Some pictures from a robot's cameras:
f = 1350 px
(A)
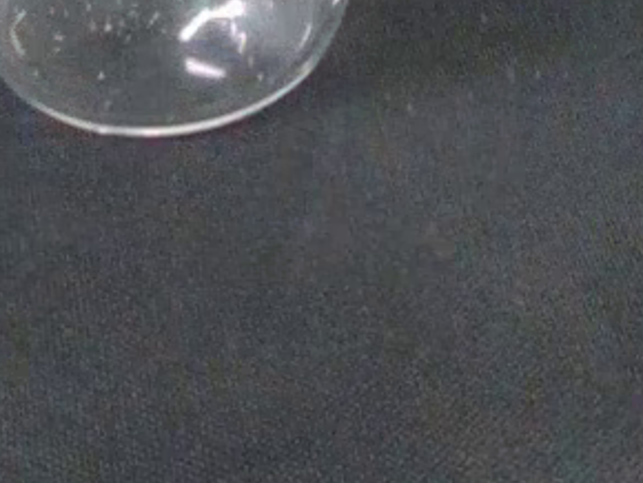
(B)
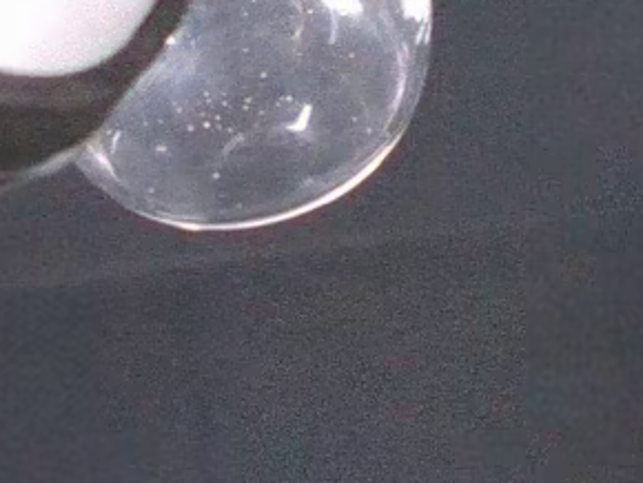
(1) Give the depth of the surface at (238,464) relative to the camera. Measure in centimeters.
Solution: Around 42.7 centimeters.
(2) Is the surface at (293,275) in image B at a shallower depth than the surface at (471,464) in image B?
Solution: no
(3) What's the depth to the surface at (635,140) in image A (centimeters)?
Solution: The camera is 17.6 centimeters from the surface at (635,140) in image A.
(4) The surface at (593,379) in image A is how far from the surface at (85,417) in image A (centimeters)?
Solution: Around 5.6 centimeters.
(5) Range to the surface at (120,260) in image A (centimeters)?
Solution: I'd estimate 15.8 centimeters.
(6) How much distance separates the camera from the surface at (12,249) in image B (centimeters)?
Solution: It's about 51.7 centimeters away.
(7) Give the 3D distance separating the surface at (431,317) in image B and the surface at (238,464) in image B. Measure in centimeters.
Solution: 9.3 centimeters or so.
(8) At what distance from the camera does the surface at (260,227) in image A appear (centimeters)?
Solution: 16.3 centimeters or so.
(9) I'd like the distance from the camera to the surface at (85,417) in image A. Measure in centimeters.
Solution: The camera is 14.5 centimeters from the surface at (85,417) in image A.
